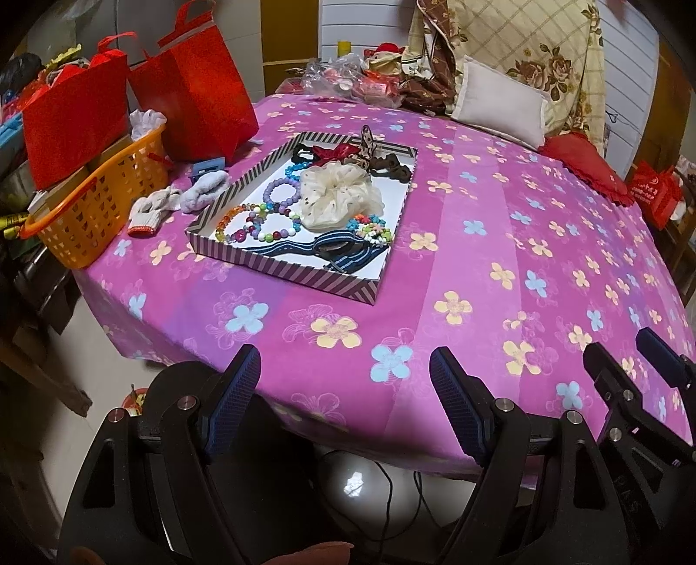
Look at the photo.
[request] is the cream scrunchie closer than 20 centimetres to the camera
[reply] no
